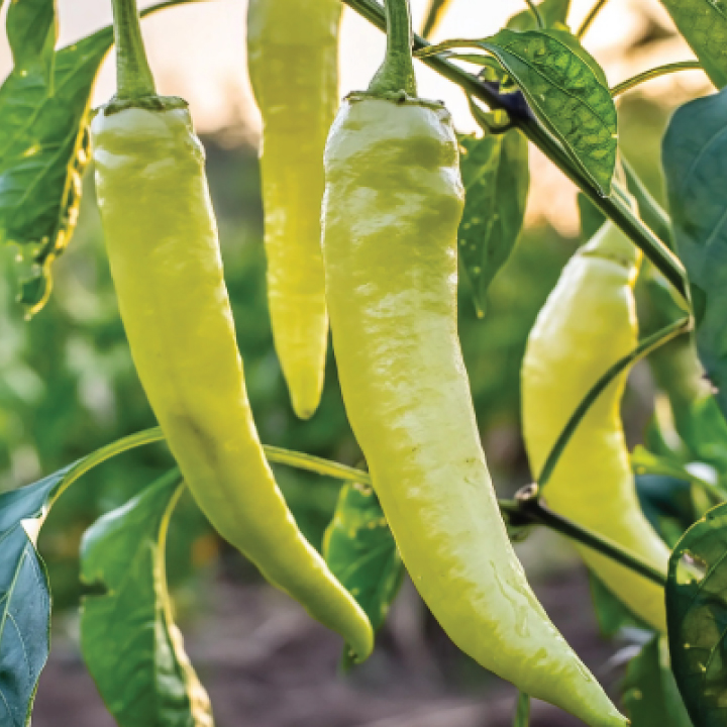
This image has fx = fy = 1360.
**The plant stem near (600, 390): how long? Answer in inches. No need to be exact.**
Around 3 inches

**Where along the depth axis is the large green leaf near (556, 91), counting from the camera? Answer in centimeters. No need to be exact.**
Around 32 centimeters

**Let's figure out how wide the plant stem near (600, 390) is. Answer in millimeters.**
Around 4 millimeters

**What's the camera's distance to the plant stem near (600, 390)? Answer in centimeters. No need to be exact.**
Around 43 centimeters

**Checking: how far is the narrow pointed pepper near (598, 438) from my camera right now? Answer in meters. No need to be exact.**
Around 0.46 meters

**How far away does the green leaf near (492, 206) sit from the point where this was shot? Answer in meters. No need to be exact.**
Around 0.46 meters

